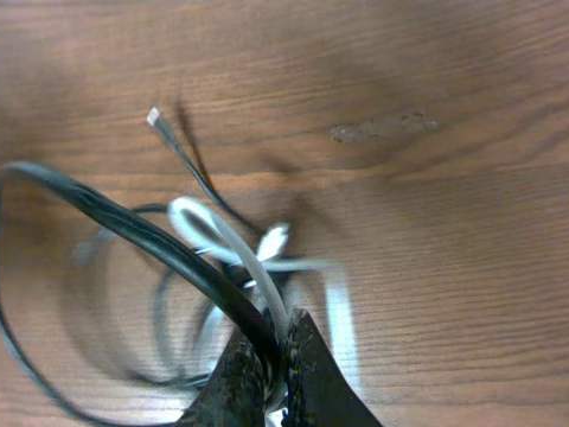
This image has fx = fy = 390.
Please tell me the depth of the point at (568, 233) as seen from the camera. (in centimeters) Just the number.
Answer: 28.6
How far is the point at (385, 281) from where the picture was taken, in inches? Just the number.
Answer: 11.5
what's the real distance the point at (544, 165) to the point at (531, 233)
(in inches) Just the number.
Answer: 2.1
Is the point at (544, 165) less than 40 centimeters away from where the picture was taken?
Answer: yep
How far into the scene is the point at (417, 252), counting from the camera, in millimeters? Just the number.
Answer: 292
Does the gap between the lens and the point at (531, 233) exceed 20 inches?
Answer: nope
